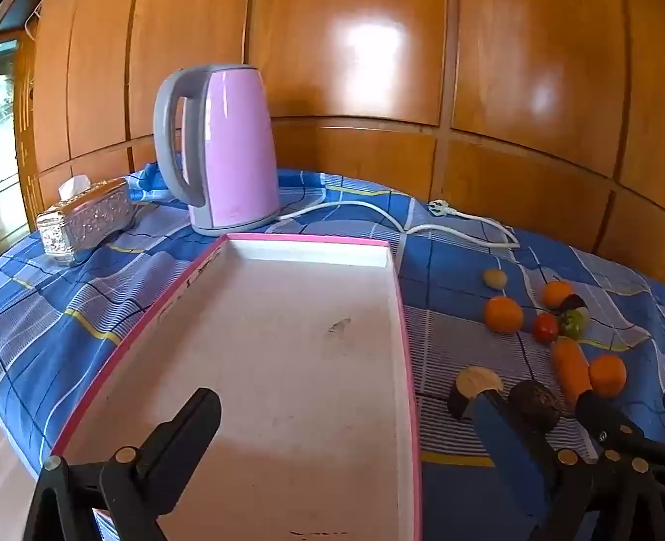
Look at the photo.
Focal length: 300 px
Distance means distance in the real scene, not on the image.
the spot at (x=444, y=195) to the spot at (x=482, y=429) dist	51.2 centimetres
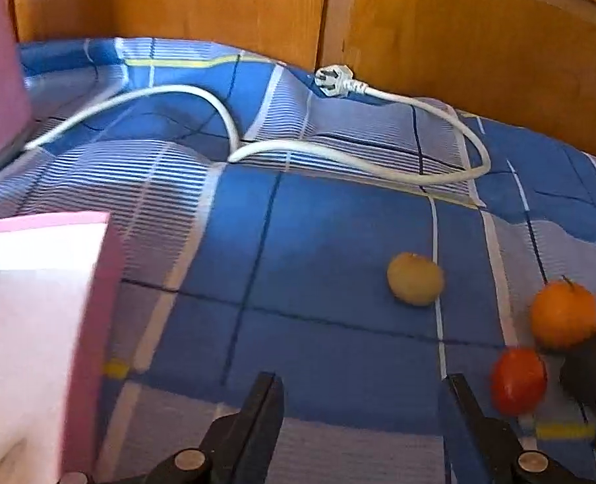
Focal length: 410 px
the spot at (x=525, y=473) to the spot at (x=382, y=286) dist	14.2 centimetres
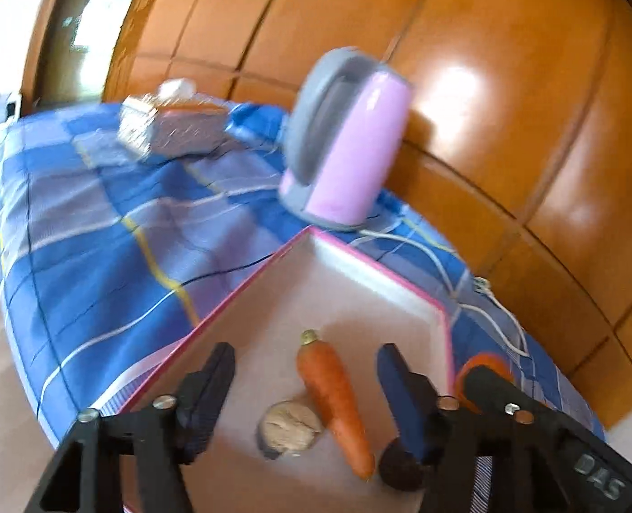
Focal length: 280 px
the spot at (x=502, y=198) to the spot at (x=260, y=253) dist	45.8 centimetres
